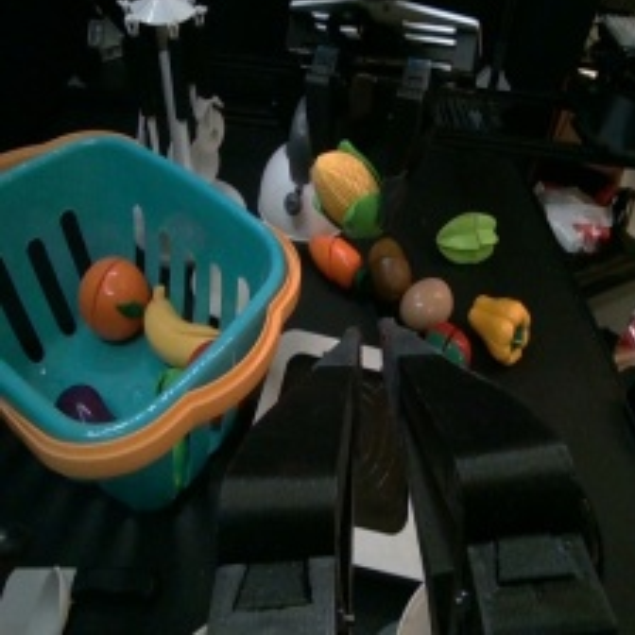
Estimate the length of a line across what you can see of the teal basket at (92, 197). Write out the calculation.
True size ≈ 19.4 cm
Opposite edges: (37, 455), (181, 169)
Size in pixels = √((181 - 37)² + (455 - 169)²) = 320 px
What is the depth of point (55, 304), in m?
0.382
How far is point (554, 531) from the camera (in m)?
0.071
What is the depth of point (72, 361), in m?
0.385
